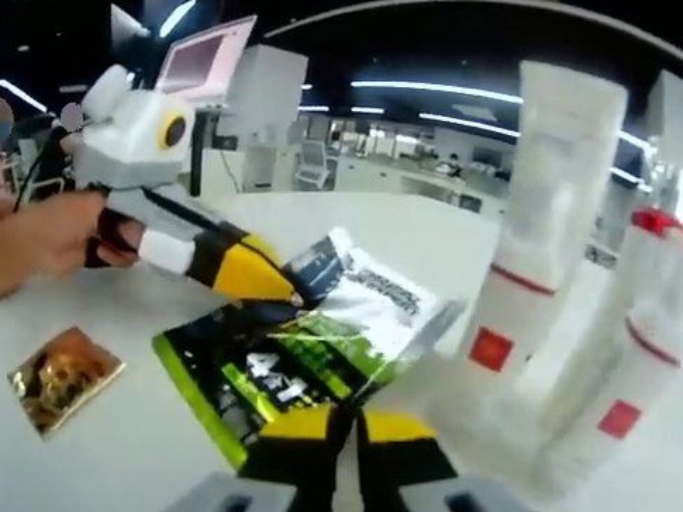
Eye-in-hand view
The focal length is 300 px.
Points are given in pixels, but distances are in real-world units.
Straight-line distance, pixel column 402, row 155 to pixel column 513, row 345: 19.4 ft.
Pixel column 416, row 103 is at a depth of 16.6 ft.
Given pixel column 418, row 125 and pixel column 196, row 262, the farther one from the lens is pixel column 418, row 125.
